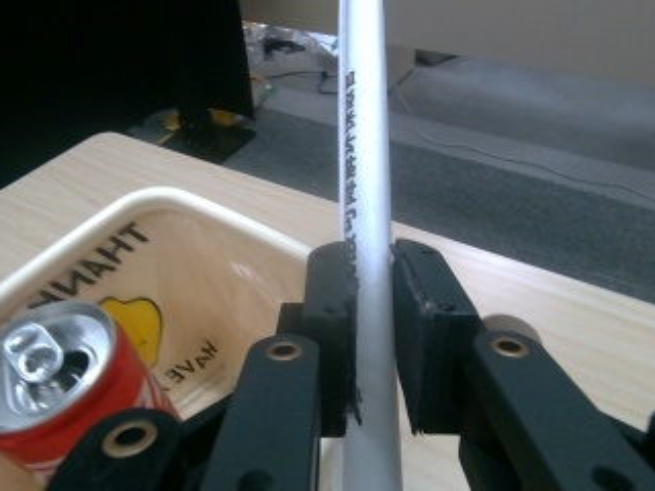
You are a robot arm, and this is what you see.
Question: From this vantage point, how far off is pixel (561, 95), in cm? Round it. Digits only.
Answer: 180

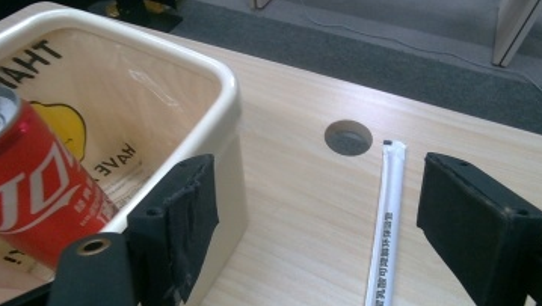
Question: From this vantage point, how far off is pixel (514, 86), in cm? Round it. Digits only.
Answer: 127

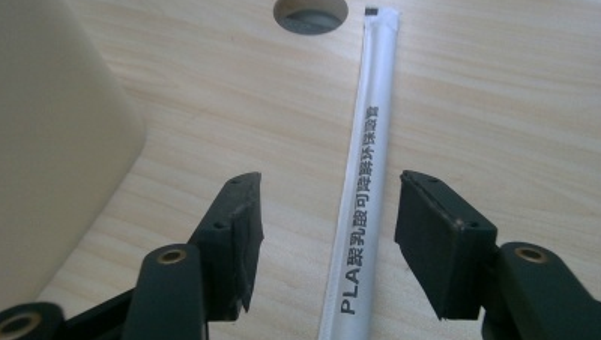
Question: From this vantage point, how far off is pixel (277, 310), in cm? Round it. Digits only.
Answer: 13

